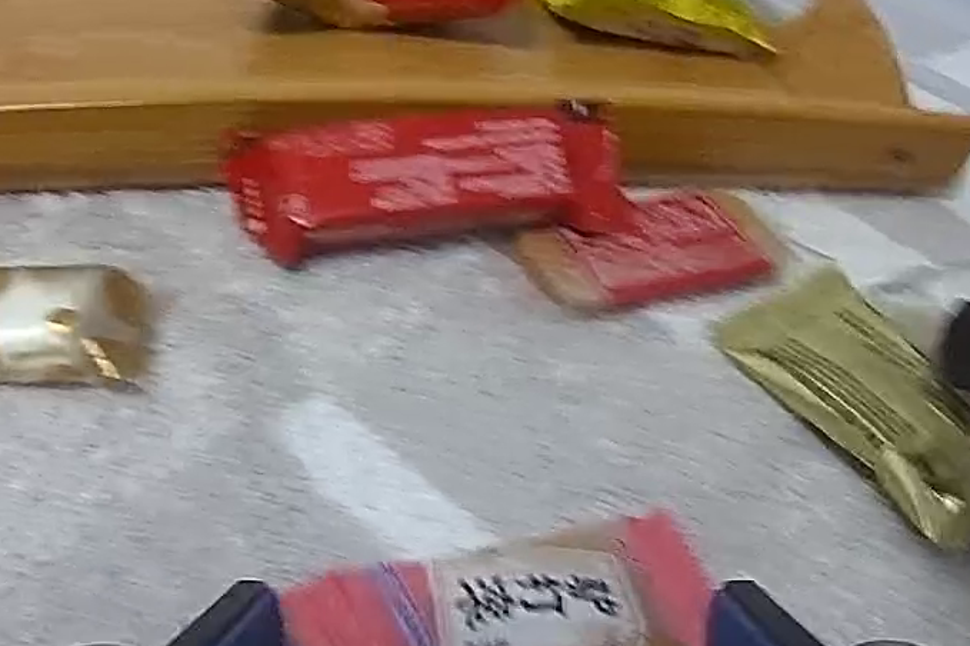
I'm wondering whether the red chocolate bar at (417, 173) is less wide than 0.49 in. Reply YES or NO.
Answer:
NO.
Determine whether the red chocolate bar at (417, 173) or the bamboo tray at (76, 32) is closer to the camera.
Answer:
red chocolate bar
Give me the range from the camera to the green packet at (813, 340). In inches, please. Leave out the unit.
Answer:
9.2
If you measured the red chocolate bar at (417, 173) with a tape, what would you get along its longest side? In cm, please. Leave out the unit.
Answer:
9.2
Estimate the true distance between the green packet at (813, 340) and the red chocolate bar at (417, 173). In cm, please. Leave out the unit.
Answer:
9.7
